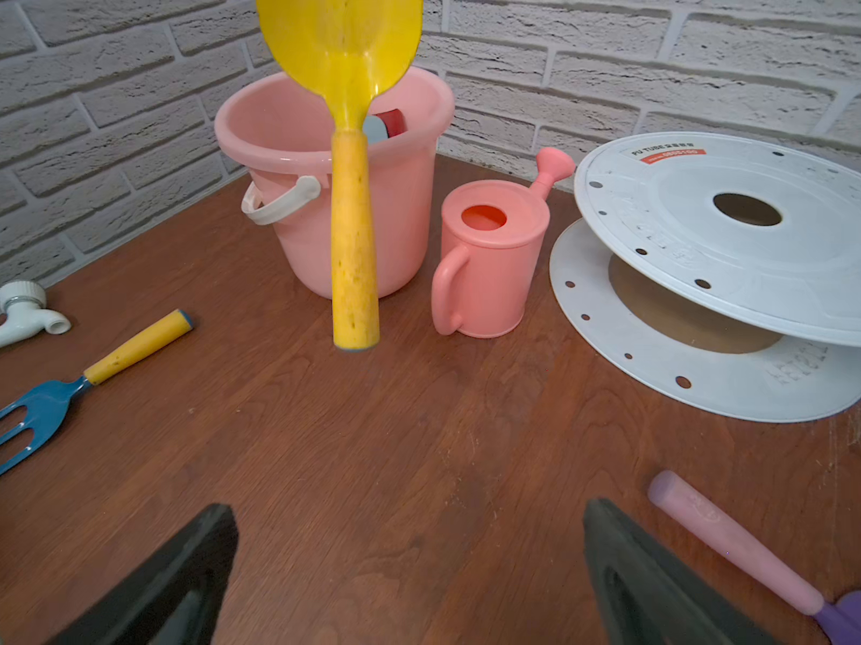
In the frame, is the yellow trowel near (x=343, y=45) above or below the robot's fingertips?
above
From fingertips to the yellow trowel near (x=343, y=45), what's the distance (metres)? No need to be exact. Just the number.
0.21
